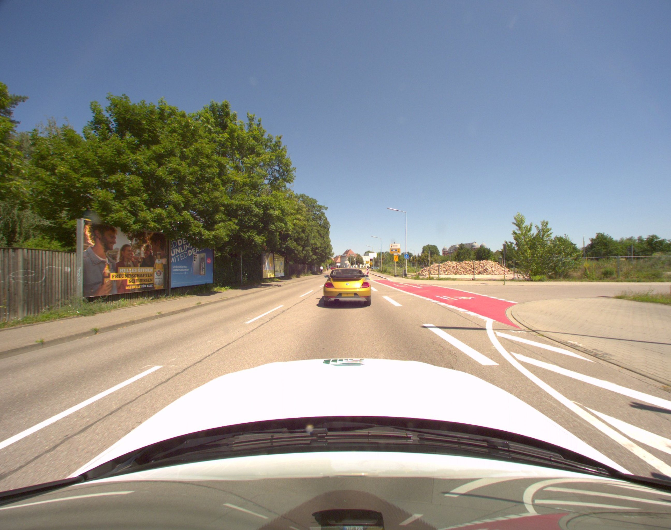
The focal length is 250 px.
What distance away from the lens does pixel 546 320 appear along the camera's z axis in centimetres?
687

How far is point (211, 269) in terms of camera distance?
15.5 meters

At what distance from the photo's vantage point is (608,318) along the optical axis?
6880mm

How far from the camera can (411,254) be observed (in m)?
31.3

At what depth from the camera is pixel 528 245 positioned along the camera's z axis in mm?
24096

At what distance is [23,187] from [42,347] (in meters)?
5.04

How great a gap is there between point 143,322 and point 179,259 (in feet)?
20.2

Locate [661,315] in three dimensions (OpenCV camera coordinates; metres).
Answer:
(9.13, 1.45, 7.14)

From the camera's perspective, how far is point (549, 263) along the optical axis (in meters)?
23.3

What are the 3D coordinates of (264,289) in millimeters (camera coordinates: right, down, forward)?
(-5409, 1827, 18047)

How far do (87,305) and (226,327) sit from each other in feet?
18.6

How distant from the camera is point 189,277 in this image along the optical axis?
44.8 feet

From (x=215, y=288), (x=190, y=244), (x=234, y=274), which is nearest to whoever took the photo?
(x=190, y=244)

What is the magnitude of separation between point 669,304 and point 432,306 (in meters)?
8.63

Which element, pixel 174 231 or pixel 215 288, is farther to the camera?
pixel 215 288

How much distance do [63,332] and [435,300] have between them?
477 inches

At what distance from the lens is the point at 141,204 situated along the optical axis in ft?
32.2

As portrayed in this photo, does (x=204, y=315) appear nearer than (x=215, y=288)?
Yes

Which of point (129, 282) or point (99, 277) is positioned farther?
point (129, 282)

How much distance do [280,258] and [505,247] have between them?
2385cm

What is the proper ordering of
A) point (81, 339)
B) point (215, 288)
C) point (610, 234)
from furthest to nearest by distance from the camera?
point (610, 234)
point (215, 288)
point (81, 339)

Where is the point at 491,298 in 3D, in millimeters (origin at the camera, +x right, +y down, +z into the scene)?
(7043, 1623, 11700)

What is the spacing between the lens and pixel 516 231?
25044 mm
